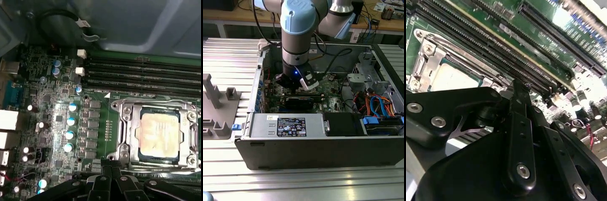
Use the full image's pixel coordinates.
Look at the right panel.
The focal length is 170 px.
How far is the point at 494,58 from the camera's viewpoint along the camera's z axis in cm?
14.7

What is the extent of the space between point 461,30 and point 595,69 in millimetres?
115

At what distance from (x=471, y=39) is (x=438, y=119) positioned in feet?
0.289

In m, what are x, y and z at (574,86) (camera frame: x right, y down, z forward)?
(0.058, -0.012, 0.140)

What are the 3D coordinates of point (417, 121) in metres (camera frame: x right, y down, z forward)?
(-0.036, 0.008, 0.066)

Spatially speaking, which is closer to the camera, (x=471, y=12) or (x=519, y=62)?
(x=471, y=12)

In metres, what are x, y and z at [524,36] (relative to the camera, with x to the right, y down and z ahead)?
(0.015, -0.052, 0.133)

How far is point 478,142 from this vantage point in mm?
76

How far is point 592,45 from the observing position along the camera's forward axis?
134 millimetres

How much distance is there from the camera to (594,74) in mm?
141

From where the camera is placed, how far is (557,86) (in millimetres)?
152

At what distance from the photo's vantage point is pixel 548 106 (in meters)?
0.156

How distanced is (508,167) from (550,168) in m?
0.025

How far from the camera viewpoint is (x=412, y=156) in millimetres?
66

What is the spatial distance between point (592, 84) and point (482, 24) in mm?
113

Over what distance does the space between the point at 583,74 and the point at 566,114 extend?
0.053m

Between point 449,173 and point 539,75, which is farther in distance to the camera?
point 539,75

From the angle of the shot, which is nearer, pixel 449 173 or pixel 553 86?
pixel 449 173

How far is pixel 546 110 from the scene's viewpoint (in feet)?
0.600

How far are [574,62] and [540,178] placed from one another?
10.9 cm

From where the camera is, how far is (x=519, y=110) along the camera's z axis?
109 millimetres

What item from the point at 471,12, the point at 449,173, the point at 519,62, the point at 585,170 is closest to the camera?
the point at 449,173

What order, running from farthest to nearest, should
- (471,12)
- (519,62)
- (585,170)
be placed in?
(519,62)
(471,12)
(585,170)
